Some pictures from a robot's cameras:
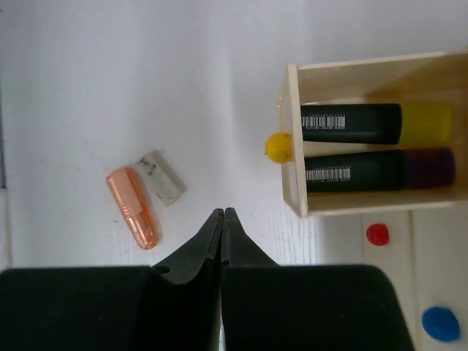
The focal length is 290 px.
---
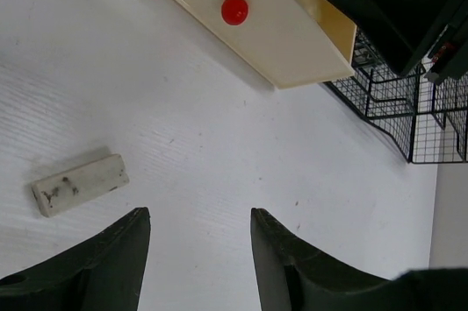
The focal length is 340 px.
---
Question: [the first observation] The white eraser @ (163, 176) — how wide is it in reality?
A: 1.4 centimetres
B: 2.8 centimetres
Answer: B

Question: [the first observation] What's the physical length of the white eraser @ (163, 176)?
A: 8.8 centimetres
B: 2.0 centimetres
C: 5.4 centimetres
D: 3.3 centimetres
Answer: C

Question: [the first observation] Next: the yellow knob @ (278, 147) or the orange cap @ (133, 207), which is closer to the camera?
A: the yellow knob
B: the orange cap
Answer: A

